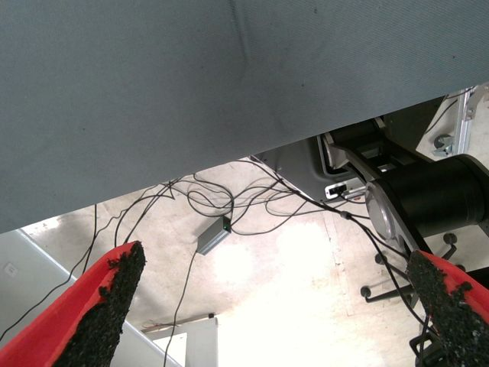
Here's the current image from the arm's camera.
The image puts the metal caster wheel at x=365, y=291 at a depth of 1900 mm.
